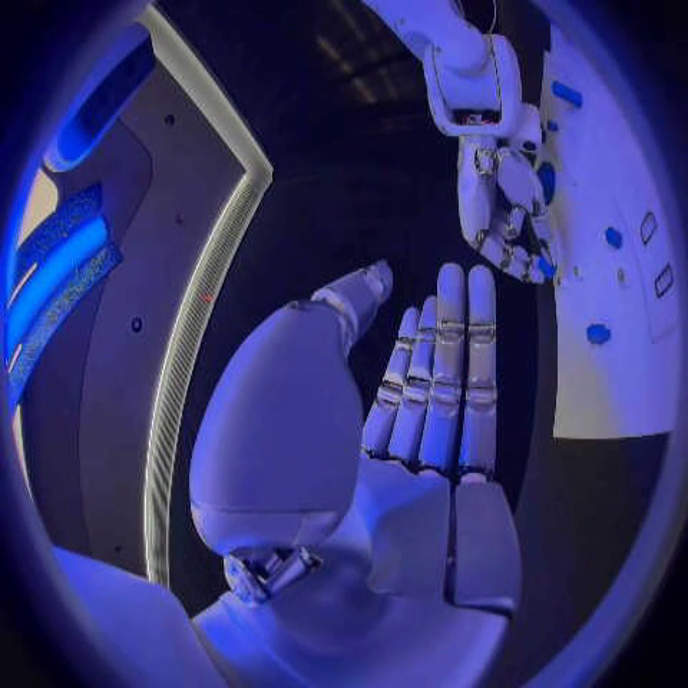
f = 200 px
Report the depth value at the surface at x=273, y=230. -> The camera depth at the surface at x=273, y=230 is 43.8in.
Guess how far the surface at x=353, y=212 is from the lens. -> The surface at x=353, y=212 has a depth from the camera of 34.5in.
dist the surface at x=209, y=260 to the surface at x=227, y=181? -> The direct distance between the surface at x=209, y=260 and the surface at x=227, y=181 works out to 23.9in.
